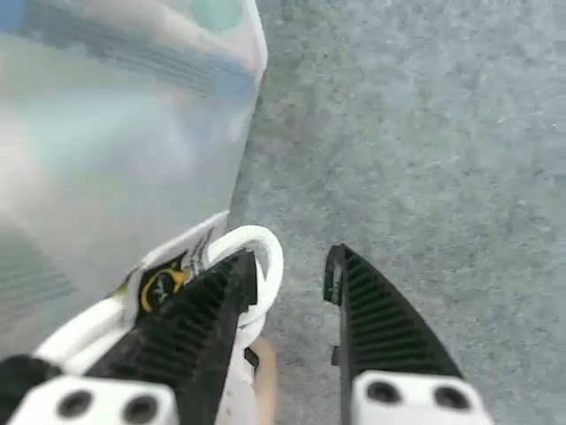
<question>Please report the distance between the lens and pixel [412, 404]. (Unit: centimeters) Leave out the unit.</question>
<answer>7.3</answer>
<question>Please report the distance between the lens and pixel [364, 14]. (Unit: centimeters) Leave out the unit.</question>
<answer>20.6</answer>
<question>Please report the distance between the lens and pixel [367, 51]. (Unit: centimeters) Leave out the unit.</question>
<answer>21.1</answer>
<question>Please report the distance between the lens and pixel [152, 345]. (Unit: centimeters) Leave out the unit.</question>
<answer>8.9</answer>
<question>Please report the distance between the lens and pixel [430, 166]. (Unit: centimeters) Leave out the unit.</question>
<answer>22.9</answer>
<question>Please report the distance between the lens and pixel [464, 27]. (Unit: centimeters) Leave out the unit.</question>
<answer>21.0</answer>
